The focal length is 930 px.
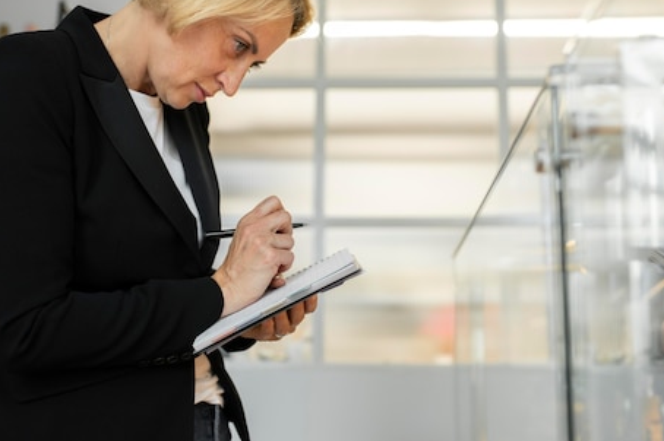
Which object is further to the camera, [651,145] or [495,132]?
[495,132]

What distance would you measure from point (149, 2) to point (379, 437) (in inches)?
95.2

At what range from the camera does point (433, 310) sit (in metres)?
3.12

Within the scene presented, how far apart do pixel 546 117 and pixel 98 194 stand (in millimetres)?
772

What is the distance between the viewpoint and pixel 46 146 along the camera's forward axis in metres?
0.72

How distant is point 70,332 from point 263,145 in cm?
261

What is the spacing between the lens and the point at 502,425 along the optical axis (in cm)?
193

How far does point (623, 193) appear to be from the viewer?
3.46 ft

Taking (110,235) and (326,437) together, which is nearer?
(110,235)

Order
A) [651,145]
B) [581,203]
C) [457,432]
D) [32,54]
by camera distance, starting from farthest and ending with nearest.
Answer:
[457,432]
[581,203]
[651,145]
[32,54]

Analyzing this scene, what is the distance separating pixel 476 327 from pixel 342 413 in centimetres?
92

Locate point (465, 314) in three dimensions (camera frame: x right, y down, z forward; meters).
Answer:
(0.37, 0.26, 2.57)

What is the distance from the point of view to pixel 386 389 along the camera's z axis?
3.08m

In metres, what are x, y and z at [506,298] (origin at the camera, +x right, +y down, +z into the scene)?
(0.33, 0.15, 1.75)

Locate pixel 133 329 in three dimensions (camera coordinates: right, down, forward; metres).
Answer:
(-0.15, 0.08, 0.73)

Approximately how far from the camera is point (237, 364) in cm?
311

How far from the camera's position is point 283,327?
0.92 metres

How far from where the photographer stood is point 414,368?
3.08 metres

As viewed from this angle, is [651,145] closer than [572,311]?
Yes

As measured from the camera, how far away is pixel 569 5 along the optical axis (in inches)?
132

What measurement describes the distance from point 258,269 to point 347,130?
8.27 ft

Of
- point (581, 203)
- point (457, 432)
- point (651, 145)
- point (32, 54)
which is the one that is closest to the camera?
point (32, 54)

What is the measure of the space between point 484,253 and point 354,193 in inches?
50.7
